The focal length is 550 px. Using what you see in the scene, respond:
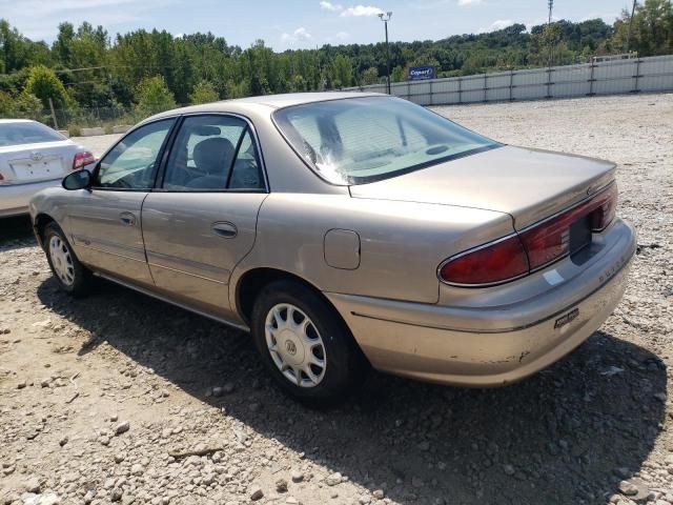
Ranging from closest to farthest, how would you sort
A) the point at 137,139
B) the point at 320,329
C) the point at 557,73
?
the point at 320,329
the point at 137,139
the point at 557,73

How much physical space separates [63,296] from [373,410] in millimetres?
3390

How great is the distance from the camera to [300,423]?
2896mm

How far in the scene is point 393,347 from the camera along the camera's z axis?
2.46 meters

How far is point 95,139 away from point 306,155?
30.2 meters

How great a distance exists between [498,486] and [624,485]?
0.50m

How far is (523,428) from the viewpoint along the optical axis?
267cm

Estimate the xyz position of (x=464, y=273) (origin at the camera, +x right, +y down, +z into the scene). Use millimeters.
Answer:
(509, 82, 2197)

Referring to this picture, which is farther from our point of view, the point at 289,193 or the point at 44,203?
the point at 44,203

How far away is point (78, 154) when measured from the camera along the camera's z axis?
281 inches

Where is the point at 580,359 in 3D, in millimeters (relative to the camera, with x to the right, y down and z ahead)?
(1414, 617, 3193)

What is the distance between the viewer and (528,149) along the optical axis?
3334mm

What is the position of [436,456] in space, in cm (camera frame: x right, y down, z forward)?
(47, 94, 256)

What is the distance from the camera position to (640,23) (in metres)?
60.6

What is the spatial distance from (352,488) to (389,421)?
499 mm

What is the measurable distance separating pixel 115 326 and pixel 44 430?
1295 millimetres

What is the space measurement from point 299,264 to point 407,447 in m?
1.02

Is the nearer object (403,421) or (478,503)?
(478,503)

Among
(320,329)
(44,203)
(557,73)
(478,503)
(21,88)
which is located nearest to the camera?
(478,503)

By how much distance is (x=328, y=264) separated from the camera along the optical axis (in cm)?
253

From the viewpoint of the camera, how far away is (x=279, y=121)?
3.03m

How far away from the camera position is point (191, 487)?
98.9 inches

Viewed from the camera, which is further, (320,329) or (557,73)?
(557,73)
